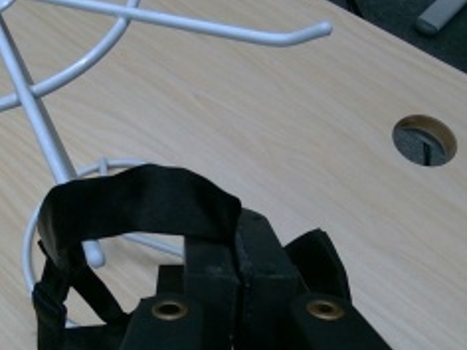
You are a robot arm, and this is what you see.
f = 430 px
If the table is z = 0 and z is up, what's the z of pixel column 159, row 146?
0.0 inches.
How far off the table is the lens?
11.4 inches.
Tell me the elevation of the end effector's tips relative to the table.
7.3 inches.
